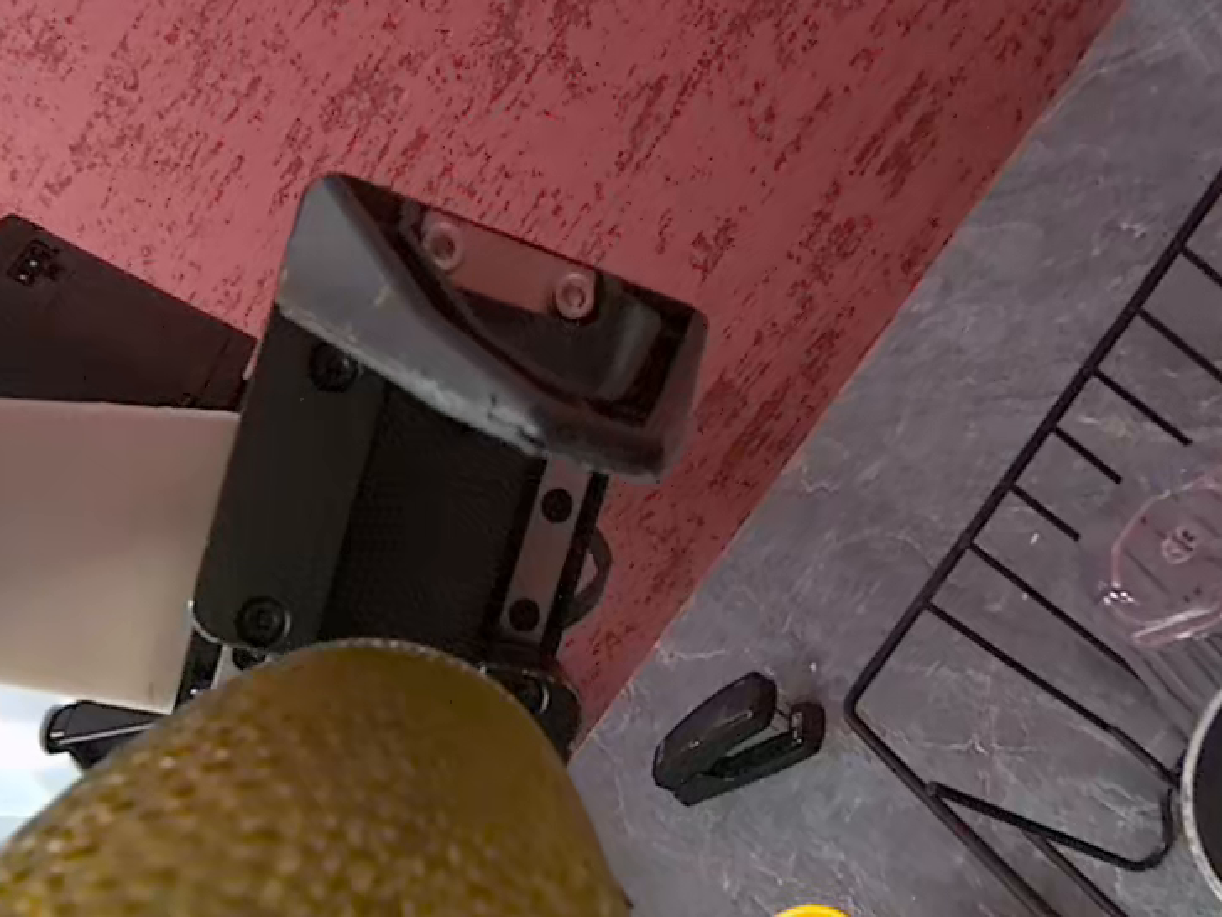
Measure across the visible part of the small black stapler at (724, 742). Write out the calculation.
True span ≈ 10.3 cm
Edge pixels: (652, 779), (816, 697)
Span in pixels = √((816 - 652)² + (779 - 697)²) = 183 px
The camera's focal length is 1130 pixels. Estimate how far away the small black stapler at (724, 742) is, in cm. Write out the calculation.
Depth = focal length × true span / span in pixels = 1130 × 10.3 / 183 = 63.6 cm
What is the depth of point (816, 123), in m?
0.771
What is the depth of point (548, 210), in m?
0.735
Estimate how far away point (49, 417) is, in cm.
18.0
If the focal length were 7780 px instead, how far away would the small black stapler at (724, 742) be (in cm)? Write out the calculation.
Depth = focal length × true span / span in pixels = 7780 × 10.3 / 183 = 437.9 cm
